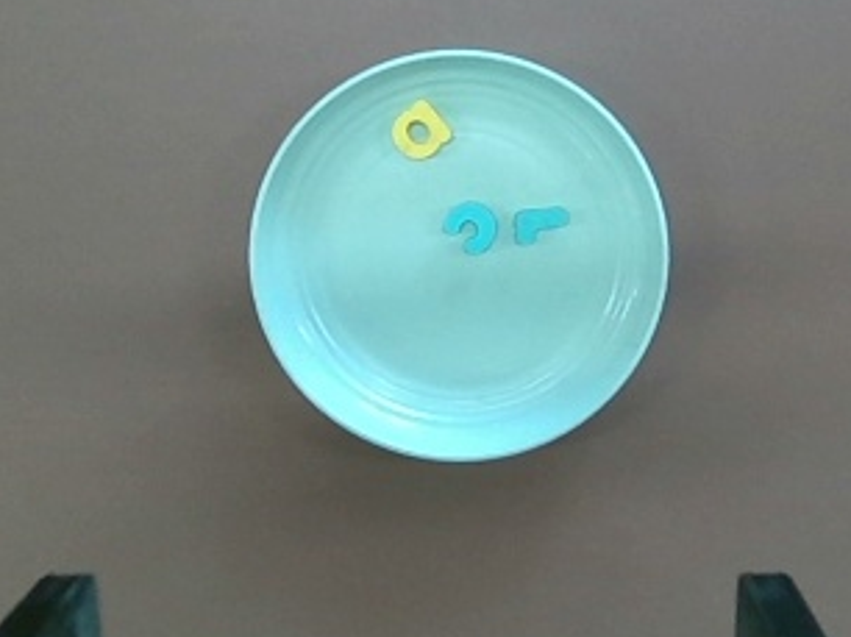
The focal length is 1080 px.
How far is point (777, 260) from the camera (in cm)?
53.6
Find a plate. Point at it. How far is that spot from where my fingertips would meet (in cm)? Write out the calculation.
Where the fingertips would meet: at (422, 597), depth ≈ 16.4 cm
Plate: at (471, 343), depth ≈ 53.3 cm
Ahead = object depth − fingertip depth = 53.3 − 16.4 = 36.9 cm
Right of the fingertips ≈ 0.1 cm
Down from the fingertips ≈ 1.3 cm
Distance = √(ahead² + right² + down²) = √(36.9² + 0.1² + 1.3²) = 36.9 cm
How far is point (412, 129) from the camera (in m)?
0.516
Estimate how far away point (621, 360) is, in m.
0.517
